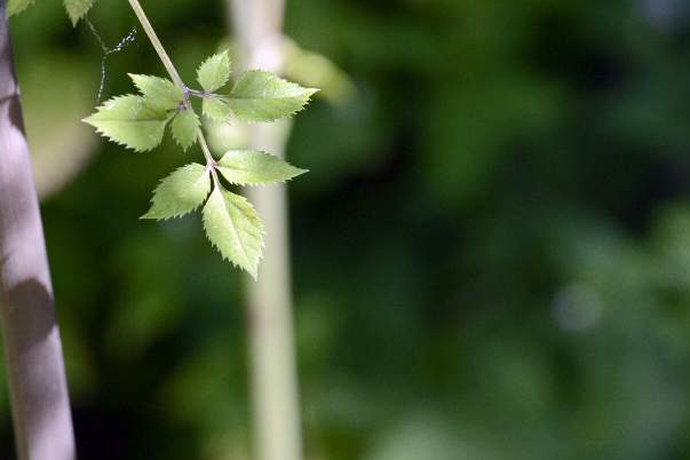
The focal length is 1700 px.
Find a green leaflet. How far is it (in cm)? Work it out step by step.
Location: (234, 229)
Opposite edges: (213, 189), (255, 276)
Span in pixels = sqrt((255 - 213)^2 + (276 - 189)^2) = 97 px
Physical span ≈ 2.5 cm
Distance from the camera = focal length * physical span / span in pixels = 1700 * 2.5 / 97 = 43.8 cm
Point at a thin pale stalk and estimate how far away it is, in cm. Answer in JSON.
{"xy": [153, 40], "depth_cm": 42.6}
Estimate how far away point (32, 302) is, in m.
0.46
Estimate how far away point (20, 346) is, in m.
0.47
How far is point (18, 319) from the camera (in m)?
0.46
